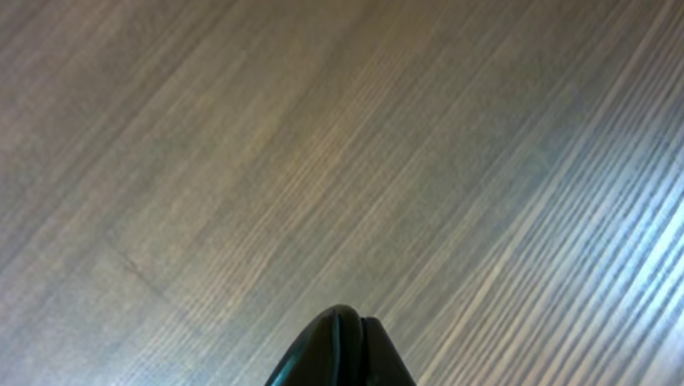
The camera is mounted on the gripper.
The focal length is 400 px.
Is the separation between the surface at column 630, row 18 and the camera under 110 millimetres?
No.
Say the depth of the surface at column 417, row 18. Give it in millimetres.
Approx. 276 millimetres.
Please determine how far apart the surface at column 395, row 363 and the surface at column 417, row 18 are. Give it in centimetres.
Approx. 26.1 centimetres.
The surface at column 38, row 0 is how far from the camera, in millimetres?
Approx. 302 millimetres.
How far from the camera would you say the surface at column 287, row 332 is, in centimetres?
Approx. 25.3 centimetres.
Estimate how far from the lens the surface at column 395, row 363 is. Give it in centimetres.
Approx. 7.0 centimetres.
